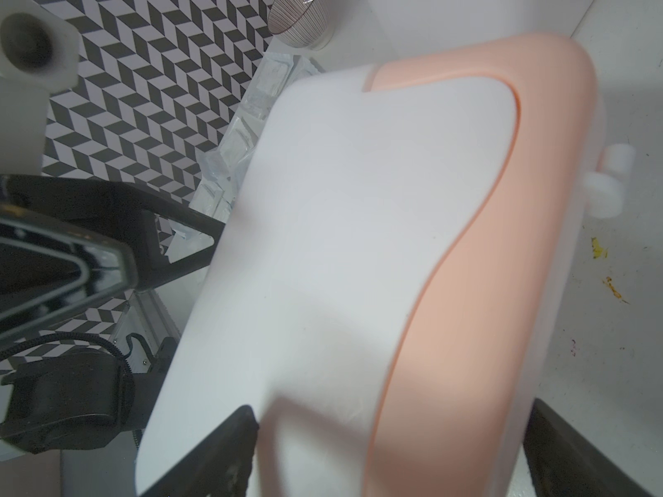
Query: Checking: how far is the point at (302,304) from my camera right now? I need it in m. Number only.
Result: 0.097
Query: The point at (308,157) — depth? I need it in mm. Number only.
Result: 124
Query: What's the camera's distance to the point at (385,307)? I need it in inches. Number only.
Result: 3.0
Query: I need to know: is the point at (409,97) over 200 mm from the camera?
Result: no
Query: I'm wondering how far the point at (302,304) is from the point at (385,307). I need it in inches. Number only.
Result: 1.3
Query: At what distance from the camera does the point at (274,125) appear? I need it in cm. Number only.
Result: 15.6
